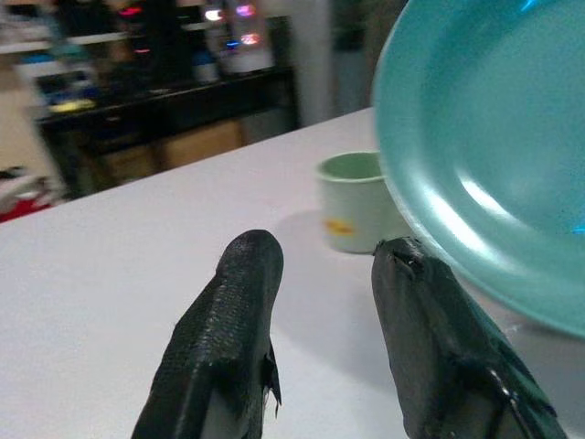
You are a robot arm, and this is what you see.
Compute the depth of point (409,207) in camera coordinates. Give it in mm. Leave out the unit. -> 203
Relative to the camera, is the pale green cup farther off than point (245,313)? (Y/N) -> Y
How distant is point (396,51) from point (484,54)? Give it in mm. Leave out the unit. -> 49
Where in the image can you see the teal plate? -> (494,155)
